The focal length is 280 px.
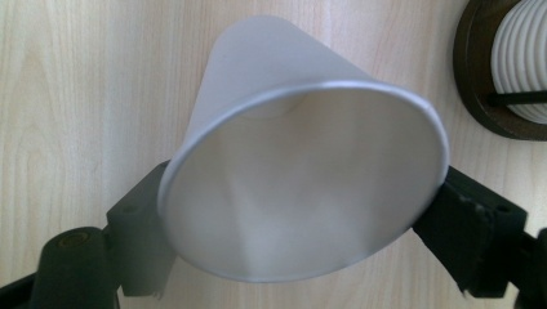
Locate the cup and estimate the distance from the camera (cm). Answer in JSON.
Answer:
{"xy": [303, 180], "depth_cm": 11.1}

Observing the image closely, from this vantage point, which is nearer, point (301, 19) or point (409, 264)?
point (301, 19)

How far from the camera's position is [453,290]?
0.610ft

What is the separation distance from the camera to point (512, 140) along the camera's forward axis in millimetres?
177

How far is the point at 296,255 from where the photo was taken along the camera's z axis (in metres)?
0.093

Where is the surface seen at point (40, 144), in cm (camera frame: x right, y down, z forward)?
(-12.7, -0.5, 15.2)

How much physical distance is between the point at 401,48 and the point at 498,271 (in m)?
0.136

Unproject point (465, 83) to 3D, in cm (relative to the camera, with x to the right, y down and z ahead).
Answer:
(11.2, -4.2, 16.3)

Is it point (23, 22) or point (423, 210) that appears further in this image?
point (23, 22)

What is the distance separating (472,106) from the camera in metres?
0.166

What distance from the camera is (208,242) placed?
82mm

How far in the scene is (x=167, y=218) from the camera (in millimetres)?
70

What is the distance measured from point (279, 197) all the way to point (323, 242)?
0.077 feet

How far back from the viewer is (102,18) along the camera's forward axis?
0.148 m

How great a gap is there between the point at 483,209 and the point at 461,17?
14.8 centimetres

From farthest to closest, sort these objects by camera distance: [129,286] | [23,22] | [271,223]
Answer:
[23,22] → [271,223] → [129,286]

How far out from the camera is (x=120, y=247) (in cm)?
6.4

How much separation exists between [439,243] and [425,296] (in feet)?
0.448
